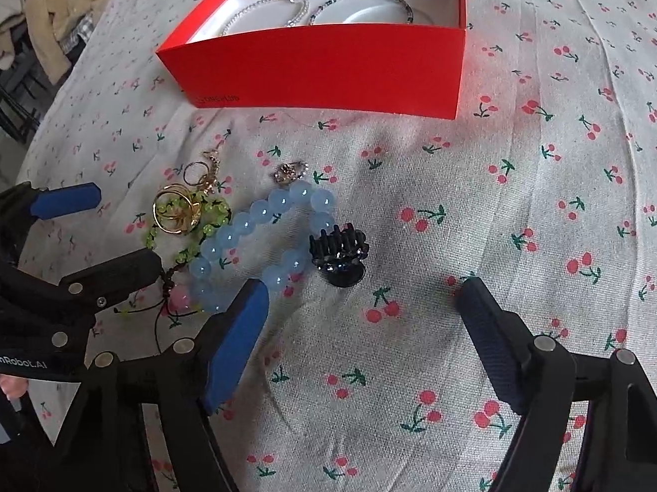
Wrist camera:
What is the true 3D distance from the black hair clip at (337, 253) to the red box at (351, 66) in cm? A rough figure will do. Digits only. 9
